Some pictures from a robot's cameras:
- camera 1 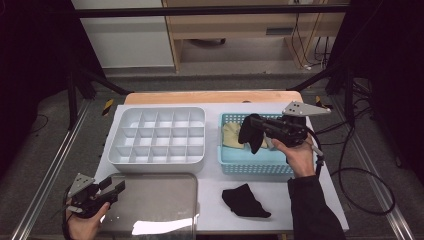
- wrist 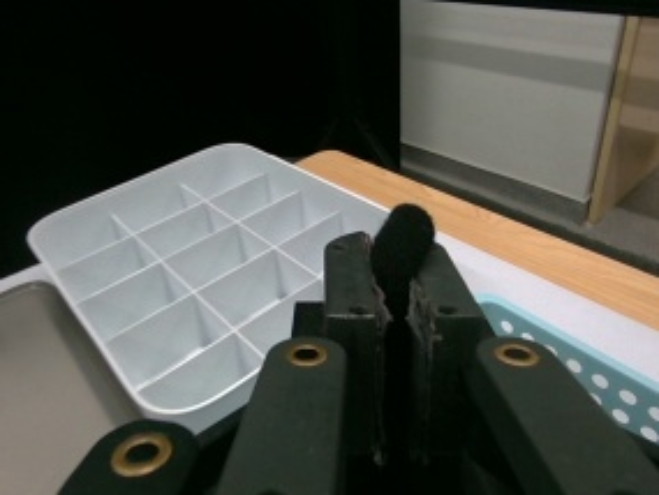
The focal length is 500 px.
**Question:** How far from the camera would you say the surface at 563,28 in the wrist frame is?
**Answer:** 130.2 cm

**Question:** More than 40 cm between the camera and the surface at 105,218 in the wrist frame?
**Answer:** yes

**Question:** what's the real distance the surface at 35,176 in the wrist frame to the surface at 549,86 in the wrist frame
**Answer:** 132.6 cm

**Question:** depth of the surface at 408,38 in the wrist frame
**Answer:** 167.5 cm

